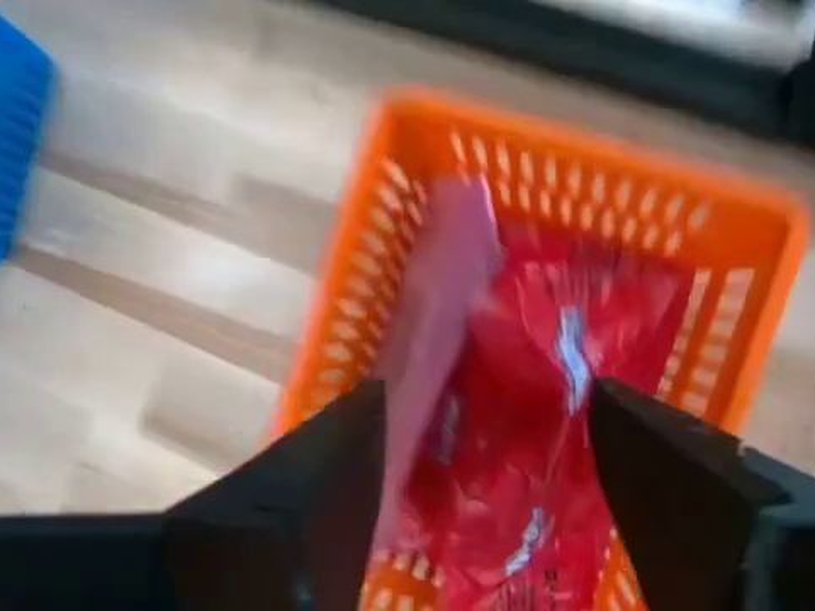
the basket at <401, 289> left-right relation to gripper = Left.
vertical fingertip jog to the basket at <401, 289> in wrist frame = Up by 2 mm.
